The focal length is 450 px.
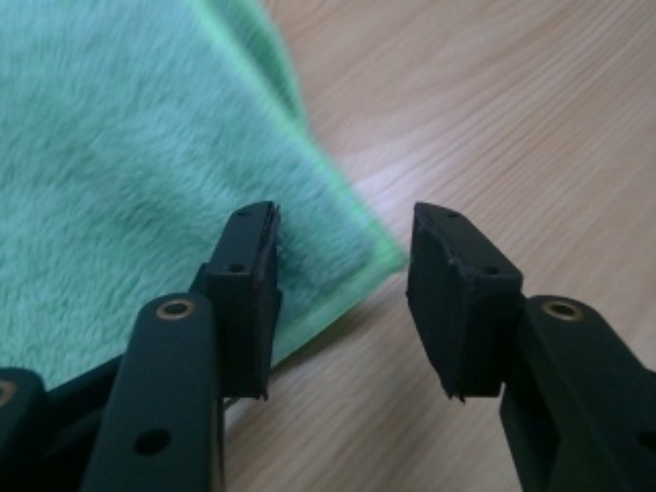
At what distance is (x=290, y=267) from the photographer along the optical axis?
10.0 centimetres

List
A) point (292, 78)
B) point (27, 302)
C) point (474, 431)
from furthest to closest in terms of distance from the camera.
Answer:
point (292, 78) → point (474, 431) → point (27, 302)

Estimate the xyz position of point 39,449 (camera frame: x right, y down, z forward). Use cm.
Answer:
(-3.7, 2.6, 5.6)

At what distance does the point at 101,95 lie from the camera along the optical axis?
111mm

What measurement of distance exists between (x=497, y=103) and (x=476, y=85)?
1.0 cm

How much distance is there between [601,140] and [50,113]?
0.172 meters

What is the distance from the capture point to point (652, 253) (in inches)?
5.56

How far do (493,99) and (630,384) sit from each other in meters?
0.126

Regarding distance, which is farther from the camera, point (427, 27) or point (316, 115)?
point (427, 27)

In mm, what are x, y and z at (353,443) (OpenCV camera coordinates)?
(6, 49, 111)

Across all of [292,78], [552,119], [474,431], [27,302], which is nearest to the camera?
[27,302]

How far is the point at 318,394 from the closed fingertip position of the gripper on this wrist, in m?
0.043

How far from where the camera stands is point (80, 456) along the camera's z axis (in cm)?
6.0

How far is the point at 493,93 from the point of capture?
161 millimetres

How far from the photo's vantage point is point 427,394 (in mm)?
117

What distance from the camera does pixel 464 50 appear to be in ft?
0.553

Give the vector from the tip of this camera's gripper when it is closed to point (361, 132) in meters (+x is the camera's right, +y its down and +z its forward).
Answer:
(0.009, -0.033, 0.041)

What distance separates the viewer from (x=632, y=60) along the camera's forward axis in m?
0.176

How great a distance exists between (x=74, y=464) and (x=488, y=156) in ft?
0.458

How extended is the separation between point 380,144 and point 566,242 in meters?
0.066

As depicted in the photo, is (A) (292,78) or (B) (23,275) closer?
(B) (23,275)

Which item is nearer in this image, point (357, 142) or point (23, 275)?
point (23, 275)

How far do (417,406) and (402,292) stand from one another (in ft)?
0.102

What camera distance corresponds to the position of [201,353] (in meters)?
0.062

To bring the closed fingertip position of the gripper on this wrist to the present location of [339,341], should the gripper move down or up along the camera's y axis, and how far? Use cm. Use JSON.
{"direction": "down", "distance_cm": 3.0}

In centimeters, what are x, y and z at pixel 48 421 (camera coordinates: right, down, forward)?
(-3.8, 2.4, 5.8)

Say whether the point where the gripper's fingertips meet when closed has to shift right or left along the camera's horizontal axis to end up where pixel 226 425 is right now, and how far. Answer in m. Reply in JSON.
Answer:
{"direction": "left", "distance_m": 0.027}
